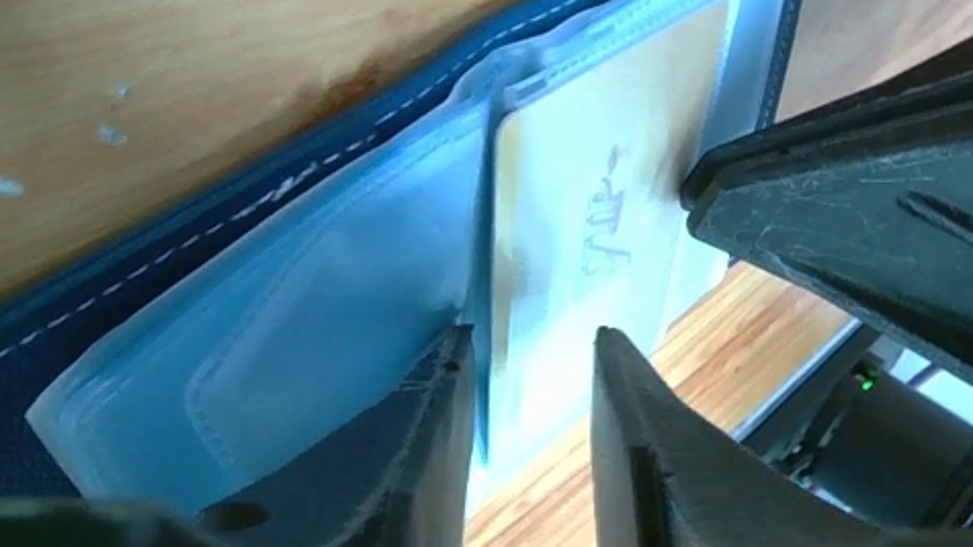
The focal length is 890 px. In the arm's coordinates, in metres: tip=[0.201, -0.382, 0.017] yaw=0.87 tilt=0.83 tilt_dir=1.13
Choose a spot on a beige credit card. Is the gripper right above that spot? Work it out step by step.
Beige credit card: pixel (595, 248)
Going straight down, the gripper lands at: (510, 327)
Gap right in the image ≈ 0.021 m
Gap up in the image ≈ 0.006 m
Image right, in the arm's axes = (cos(yaw), sin(yaw)) = (cos(0.87), sin(0.87)) = (0.645, 0.764)
Image up, in the arm's axes = (-sin(yaw), cos(yaw)) = (-0.764, 0.645)
Move = gap right * image right + gap up * image up = 0.021 * (0.645, 0.764) + 0.006 * (-0.764, 0.645) = (0.009, 0.020) m
Goal = tip + move = (0.201, -0.382) + (0.009, 0.020) = (0.210, -0.362) m
Length of the move = sqrt(0.009^2 + 0.020^2) = 0.022 m
Lined up (within 0.02 m)? 0.022 >= 0.02, so no
